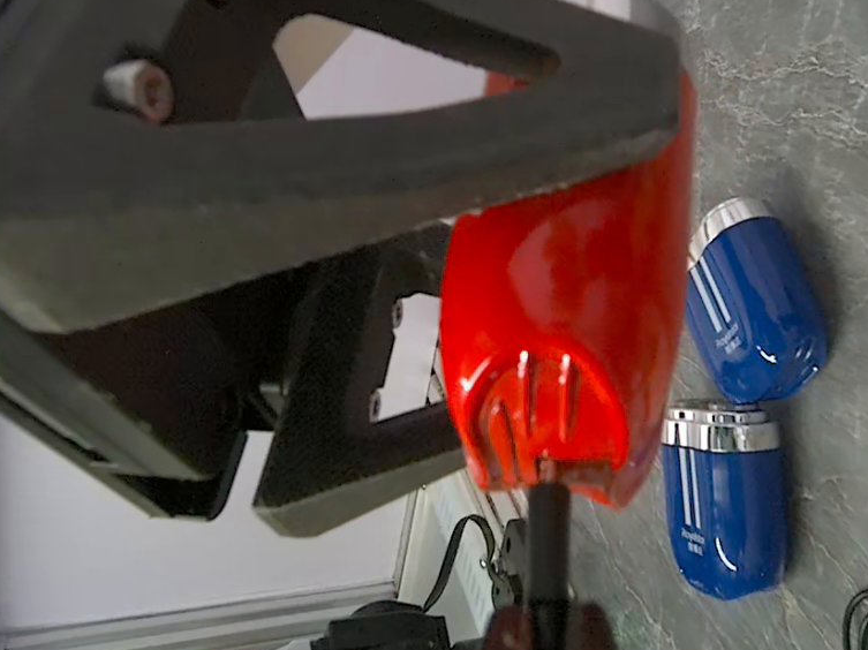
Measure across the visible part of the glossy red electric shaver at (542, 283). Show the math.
Actual size ≈ 3.2 cm
Opposite edges: (444, 276), (683, 293)
Size in the image = sqrt((683 - 444)^2 + (293 - 276)^2) = 240 px
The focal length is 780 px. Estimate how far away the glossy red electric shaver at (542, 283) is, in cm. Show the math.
Distance = focal length * actual size / size in the image = 780 * 3.2 / 240 = 10.4 cm
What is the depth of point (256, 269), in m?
0.090
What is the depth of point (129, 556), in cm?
66.9
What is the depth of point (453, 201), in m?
0.091
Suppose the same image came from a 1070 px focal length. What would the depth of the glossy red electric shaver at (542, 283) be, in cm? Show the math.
Distance = focal length * actual size / size in the image = 1070 * 3.2 / 240 = 14.3 cm
